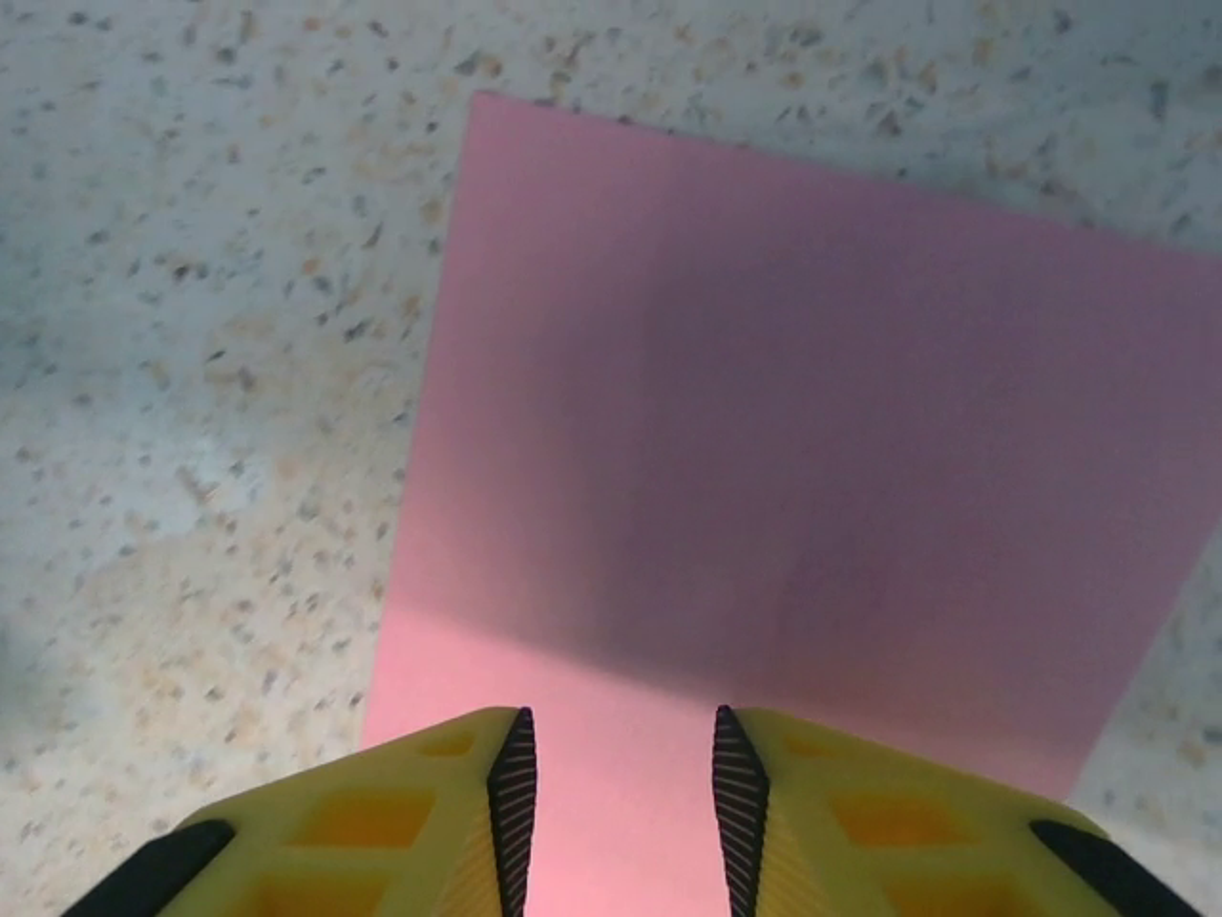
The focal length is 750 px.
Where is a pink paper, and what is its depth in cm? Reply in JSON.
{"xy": [842, 449], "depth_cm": 9.1}
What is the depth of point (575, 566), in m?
0.10
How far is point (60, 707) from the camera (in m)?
0.15
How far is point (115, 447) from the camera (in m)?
0.13
